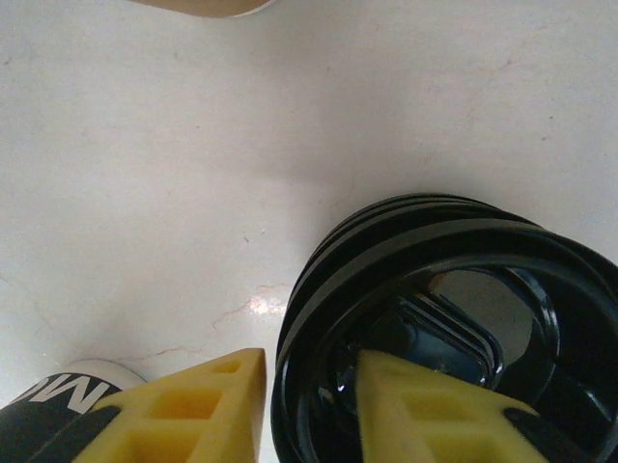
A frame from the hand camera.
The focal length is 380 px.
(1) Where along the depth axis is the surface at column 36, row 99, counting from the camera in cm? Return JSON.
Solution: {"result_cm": 14.1}
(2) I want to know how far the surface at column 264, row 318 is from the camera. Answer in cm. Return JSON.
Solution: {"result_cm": 15.7}
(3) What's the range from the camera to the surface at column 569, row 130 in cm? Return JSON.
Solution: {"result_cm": 12.0}
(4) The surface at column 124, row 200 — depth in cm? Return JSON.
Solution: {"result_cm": 14.9}
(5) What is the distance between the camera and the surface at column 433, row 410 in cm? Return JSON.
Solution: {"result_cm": 7.2}
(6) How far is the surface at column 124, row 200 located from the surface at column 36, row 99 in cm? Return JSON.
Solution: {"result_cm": 4.8}
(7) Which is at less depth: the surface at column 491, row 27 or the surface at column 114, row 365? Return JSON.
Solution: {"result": "surface at column 491, row 27"}
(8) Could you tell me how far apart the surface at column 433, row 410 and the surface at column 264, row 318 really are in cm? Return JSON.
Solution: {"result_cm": 9.5}
